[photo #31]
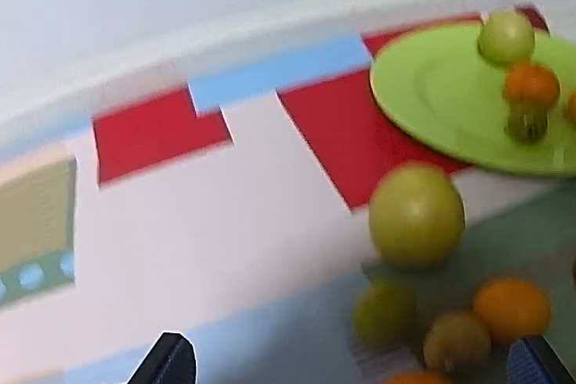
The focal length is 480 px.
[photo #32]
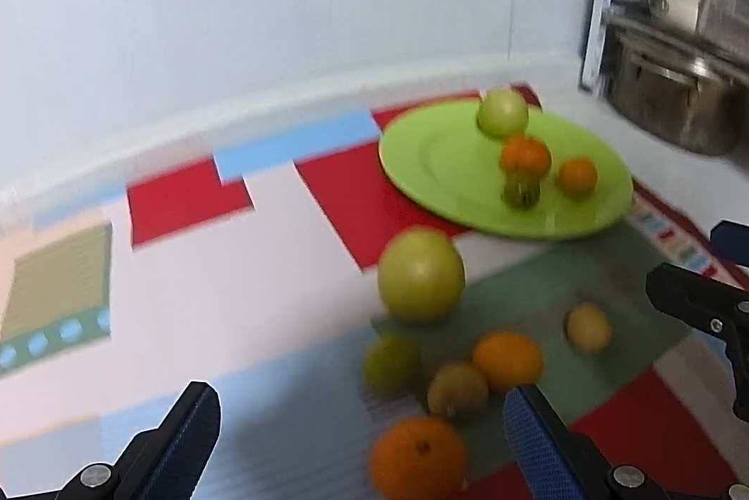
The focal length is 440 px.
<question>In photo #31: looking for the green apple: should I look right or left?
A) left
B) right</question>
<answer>B</answer>
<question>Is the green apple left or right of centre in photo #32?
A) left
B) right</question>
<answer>B</answer>
